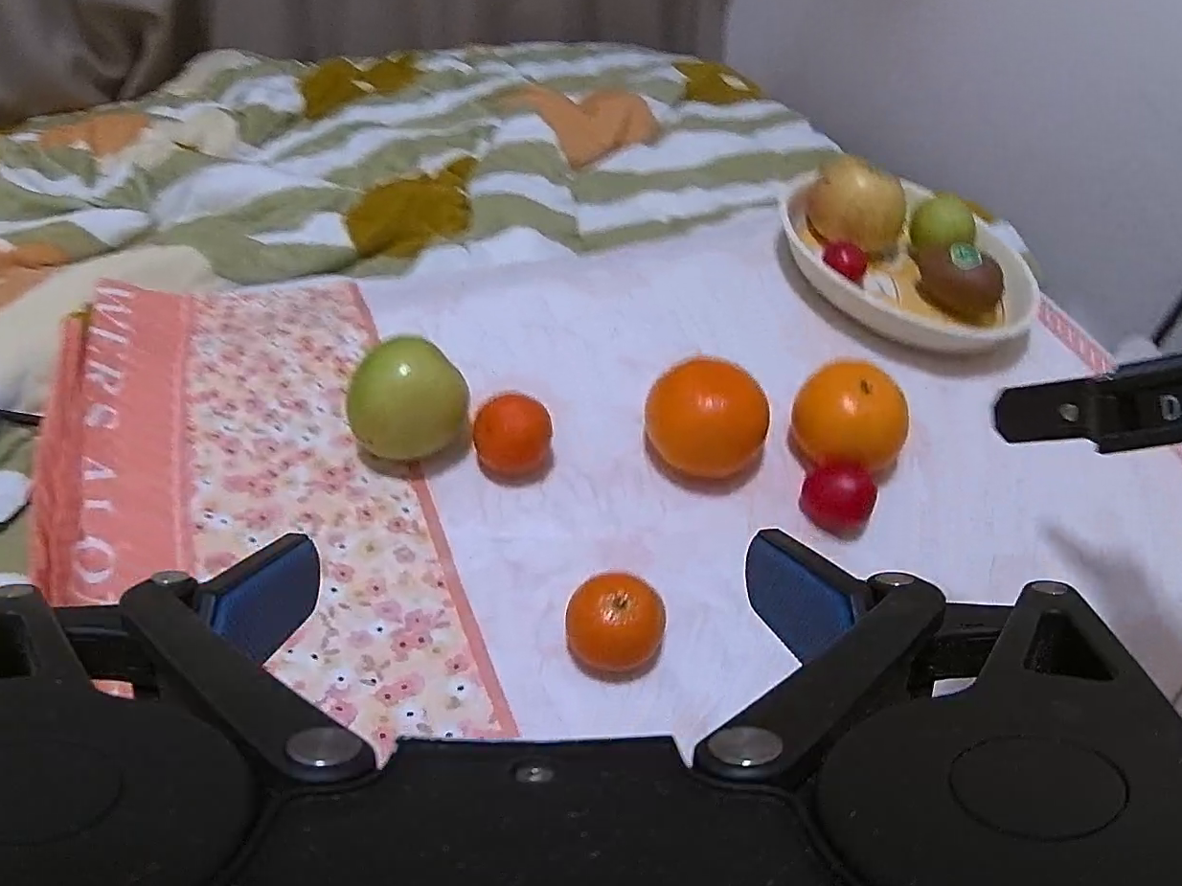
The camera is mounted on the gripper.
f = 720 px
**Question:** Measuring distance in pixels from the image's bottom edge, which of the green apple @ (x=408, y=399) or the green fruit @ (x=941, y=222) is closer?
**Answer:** the green apple

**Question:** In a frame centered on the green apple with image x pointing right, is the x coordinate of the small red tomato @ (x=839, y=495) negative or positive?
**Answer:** positive

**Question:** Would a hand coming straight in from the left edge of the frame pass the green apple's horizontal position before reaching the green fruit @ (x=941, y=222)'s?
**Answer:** yes

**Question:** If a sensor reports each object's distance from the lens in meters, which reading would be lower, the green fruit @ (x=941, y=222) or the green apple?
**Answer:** the green apple

